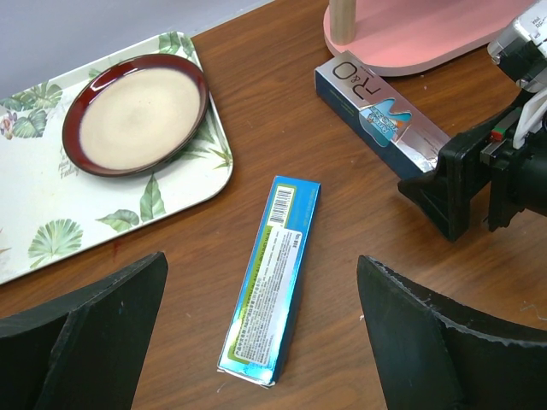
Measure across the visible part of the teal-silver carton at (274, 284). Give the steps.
Real size ≈ 18.6 cm
Edge pixels: (246, 379), (306, 180)
Size in pixels = √((306 - 246)² + (379 - 180)²) = 208 px
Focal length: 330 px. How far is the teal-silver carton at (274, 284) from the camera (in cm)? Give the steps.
Depth = focal length · real size / size in pixels = 330 · 18.6 / 208 = 29.5 cm
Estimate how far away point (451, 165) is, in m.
0.221
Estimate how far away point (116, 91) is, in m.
0.470
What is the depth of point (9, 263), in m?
0.396
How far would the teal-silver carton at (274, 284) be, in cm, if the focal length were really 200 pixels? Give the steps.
Depth = focal length · real size / size in pixels = 200 · 18.6 / 208 = 17.9 cm
